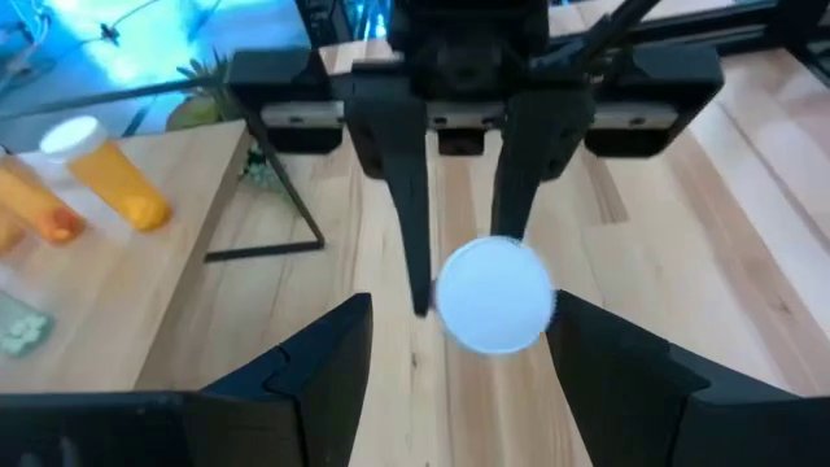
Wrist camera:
1. To push the bottle at column 79, row 144 toward the white cap at column 494, row 286, which side of the bottle at column 79, row 144 does my hand go on, right or left, from the camera's view?
a: right b: left
b: left
2. If the gripper swept sideways toward the bottle at column 79, row 144, which of its sides, right or left, would the gripper reach first, as seen from the camera?
a: left b: right
b: right
3. Would `dist(the bottle at column 79, row 144) > dist(the white cap at column 494, row 286)` evaluate to true, with dist measured from the camera?
a: no b: yes
b: yes
